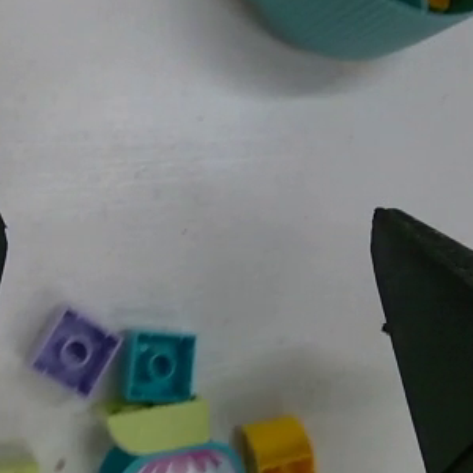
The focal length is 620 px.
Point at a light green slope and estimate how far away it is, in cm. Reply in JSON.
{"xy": [156, 423], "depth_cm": 28.0}
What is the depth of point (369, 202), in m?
0.384
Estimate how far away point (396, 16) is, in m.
0.303
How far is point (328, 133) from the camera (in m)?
0.381
